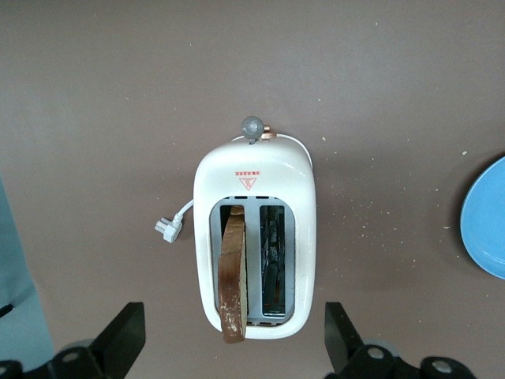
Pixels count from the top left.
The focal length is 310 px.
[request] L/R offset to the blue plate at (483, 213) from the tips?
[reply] 13.2 inches right.
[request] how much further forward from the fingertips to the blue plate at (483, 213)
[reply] Roughly 10.7 inches.
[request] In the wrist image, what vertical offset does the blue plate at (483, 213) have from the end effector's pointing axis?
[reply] 0.4 inches up.
